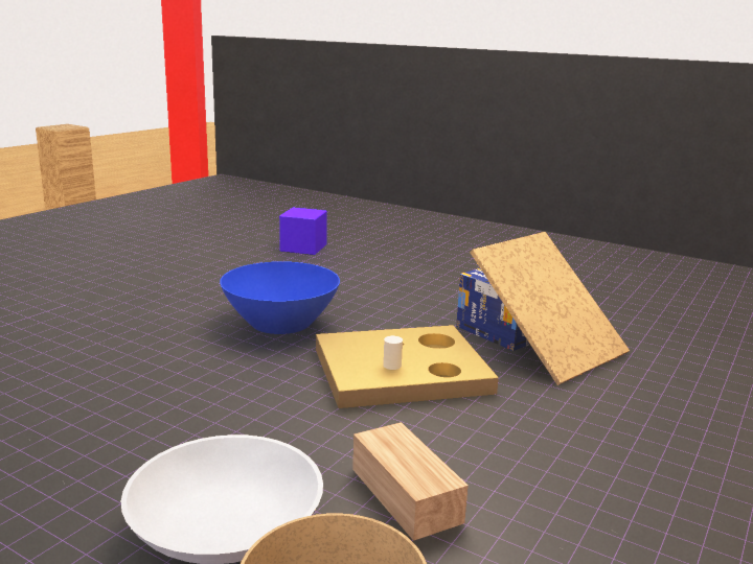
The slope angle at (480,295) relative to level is 90°.
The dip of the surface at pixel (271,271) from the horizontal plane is 66°.
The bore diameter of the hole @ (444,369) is 28 mm.
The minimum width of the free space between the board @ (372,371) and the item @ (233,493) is 102 mm.
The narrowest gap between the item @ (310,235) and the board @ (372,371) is 291 mm.
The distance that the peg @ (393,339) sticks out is 24 mm.
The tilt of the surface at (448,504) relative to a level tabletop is 90°.
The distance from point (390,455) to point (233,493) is 103 mm.
